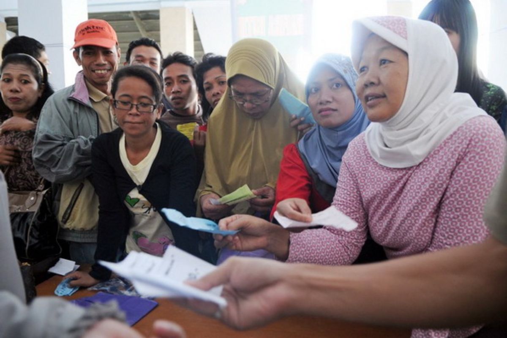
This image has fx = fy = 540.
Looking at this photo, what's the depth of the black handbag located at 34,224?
199 cm

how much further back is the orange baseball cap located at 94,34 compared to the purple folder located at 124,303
63 cm

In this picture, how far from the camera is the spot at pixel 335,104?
182 cm

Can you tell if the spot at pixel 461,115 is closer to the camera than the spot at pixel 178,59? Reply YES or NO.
YES

